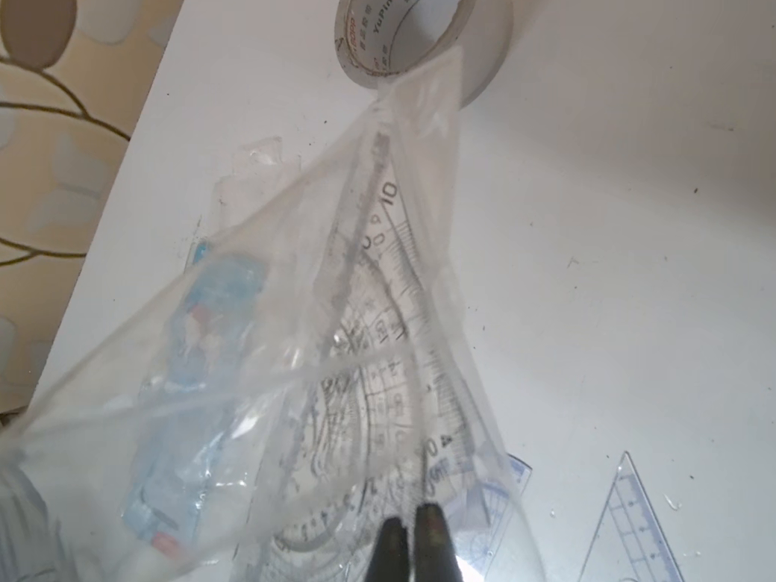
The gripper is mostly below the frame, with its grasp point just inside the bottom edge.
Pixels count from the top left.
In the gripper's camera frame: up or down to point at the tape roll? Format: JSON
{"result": "up"}
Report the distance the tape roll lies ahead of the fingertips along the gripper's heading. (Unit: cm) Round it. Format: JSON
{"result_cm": 30}
